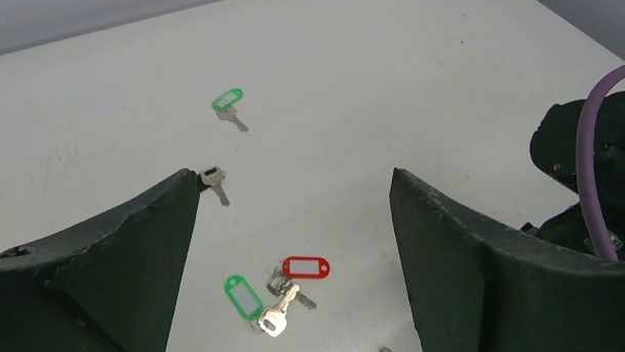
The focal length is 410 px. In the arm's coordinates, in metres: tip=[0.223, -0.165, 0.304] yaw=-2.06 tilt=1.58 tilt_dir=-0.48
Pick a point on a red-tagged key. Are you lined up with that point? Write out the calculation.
Red-tagged key: at (305, 267)
Spot straight below the gripper: (274, 349)
Error right in the picture: about 0.028 m
Error up in the picture: about 0.076 m
Picture right, in the arm's axes = (cos(yaw), sin(yaw)) = (cos(-2.06), sin(-2.06)) = (-0.470, -0.883)
Picture up, in the arm's axes = (-sin(yaw), cos(yaw)) = (0.883, -0.470)
Move = error right * picture right + error up * picture up = 0.028 * (-0.470, -0.883) + 0.076 * (0.883, -0.470) = (0.054, -0.060) m
Target = tip + move = (0.223, -0.165) + (0.054, -0.060) = (0.277, -0.225) m
Distance to move = sqrt(0.054^2 + (-0.060)^2) = 0.081 m
Lined up (within 0.02 m)? 0.081 >= 0.02, so no
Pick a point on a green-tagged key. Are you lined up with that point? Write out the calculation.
Green-tagged key: at (240, 293)
Spot straight below the gripper: (274, 349)
Error right in the picture: about -0.036 m
Error up in the picture: about 0.048 m
Picture right, in the arm's axes = (cos(yaw), sin(yaw)) = (cos(-2.06), sin(-2.06)) = (-0.470, -0.883)
Picture up, in the arm's axes = (-sin(yaw), cos(yaw)) = (0.883, -0.470)
Move = error right * picture right + error up * picture up = -0.036 * (-0.470, -0.883) + 0.048 * (0.883, -0.470) = (0.059, 0.009) m
Target = tip + move = (0.223, -0.165) + (0.059, 0.009) = (0.282, -0.156) m
Distance to move = sqrt(0.059^2 + 0.009^2) = 0.060 m
Lined up (within 0.02 m)? 0.060 >= 0.02, so no
